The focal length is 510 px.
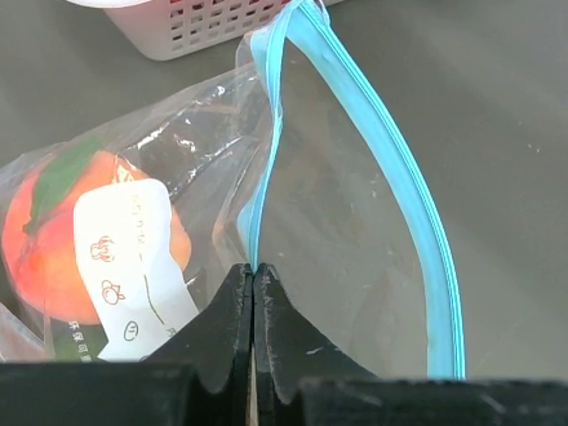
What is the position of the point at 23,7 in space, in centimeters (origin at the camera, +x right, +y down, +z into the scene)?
(-15.8, -12.5, 29.5)

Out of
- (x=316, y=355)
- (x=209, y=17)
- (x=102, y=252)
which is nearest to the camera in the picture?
(x=316, y=355)

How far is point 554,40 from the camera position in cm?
32.7

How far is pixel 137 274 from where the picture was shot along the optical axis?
0.563ft

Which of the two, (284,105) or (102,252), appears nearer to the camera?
(102,252)

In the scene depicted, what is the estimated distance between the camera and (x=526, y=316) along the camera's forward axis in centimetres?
27.2

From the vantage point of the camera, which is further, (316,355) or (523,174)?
(523,174)

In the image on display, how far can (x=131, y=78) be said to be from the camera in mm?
288

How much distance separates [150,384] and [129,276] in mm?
146

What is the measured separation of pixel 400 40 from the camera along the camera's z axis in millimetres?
314

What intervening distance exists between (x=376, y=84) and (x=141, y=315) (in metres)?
0.203

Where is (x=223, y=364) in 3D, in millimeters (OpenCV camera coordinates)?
(-10, 24, 79)

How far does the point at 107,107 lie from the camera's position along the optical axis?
0.923 ft

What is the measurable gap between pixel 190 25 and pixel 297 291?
0.145 meters

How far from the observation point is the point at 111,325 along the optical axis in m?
0.169

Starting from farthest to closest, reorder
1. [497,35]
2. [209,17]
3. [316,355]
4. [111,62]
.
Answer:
1. [497,35]
2. [111,62]
3. [209,17]
4. [316,355]

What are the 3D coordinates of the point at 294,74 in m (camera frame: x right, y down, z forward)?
(0.006, -0.082, 0.299)

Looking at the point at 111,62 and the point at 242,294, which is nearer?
the point at 242,294

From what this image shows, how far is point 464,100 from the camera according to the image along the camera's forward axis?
307 millimetres

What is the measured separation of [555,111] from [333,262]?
0.550 feet

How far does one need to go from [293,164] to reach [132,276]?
134mm

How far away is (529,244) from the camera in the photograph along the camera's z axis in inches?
11.18

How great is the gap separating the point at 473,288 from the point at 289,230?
0.334 ft
